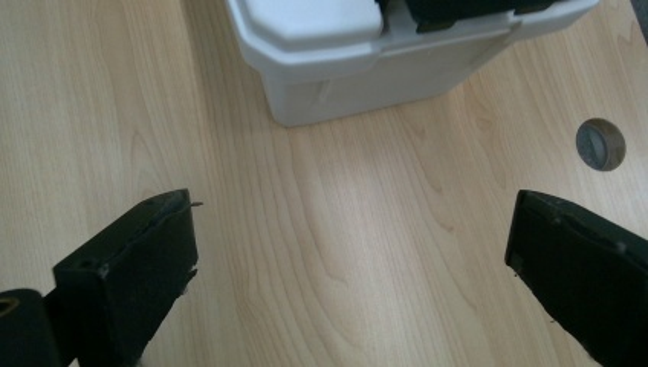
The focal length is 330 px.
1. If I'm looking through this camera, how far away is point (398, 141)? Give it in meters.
0.277
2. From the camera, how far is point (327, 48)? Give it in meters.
0.137
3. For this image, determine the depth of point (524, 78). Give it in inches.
11.7
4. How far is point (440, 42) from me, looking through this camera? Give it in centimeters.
15.3
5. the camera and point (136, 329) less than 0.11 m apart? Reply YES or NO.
YES
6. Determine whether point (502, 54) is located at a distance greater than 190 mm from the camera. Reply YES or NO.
YES
